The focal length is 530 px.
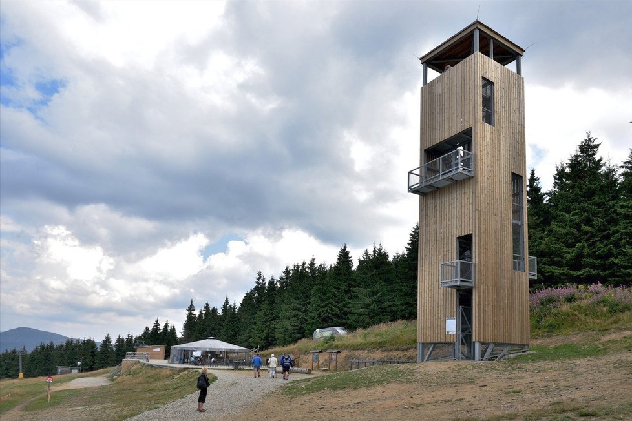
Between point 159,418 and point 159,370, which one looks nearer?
point 159,418

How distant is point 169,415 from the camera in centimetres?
1855

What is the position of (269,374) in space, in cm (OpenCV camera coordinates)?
(-267, 952, 3064)

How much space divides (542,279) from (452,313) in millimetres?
15518

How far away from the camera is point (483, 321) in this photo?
22.7 m

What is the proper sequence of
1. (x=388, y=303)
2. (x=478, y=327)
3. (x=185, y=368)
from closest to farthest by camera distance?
(x=478, y=327) < (x=185, y=368) < (x=388, y=303)

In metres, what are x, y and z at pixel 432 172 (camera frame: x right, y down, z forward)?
(5.95, -1.96, 26.98)

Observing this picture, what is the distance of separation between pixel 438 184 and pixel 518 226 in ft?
14.9

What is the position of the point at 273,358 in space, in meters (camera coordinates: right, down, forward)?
(-2.30, 8.03, 28.77)

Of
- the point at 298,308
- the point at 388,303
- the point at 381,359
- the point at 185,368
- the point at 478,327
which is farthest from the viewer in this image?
the point at 298,308

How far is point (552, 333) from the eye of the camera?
85.0ft

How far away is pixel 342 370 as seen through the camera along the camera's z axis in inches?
1369

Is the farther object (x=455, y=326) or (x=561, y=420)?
(x=455, y=326)

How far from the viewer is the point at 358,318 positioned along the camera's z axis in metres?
52.1

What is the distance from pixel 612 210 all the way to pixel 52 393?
40.4 m

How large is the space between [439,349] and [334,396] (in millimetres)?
9135

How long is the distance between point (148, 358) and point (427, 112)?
5133 cm

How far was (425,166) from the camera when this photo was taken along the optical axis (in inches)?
1055

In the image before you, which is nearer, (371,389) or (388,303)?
(371,389)

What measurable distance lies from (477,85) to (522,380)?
14.3 metres

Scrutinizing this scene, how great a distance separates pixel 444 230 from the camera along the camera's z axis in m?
25.3

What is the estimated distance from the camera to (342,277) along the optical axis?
198 feet

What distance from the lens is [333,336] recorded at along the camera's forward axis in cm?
4541
